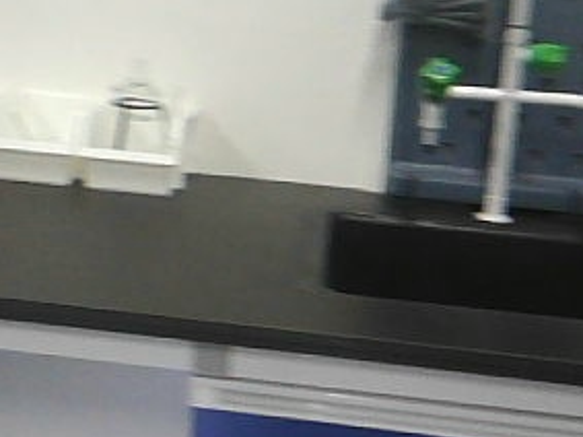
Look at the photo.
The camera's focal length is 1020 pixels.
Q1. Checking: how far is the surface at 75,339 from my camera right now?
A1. 103.0 centimeters, roughly.

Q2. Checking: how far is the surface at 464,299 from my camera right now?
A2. 152.3 centimeters, roughly.

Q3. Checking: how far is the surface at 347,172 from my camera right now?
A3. 172.3 centimeters, roughly.

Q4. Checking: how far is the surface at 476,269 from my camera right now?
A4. 151.4 centimeters, roughly.

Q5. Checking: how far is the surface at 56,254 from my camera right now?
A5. 119.1 centimeters, roughly.

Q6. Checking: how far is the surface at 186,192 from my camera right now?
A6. 156.6 centimeters, roughly.

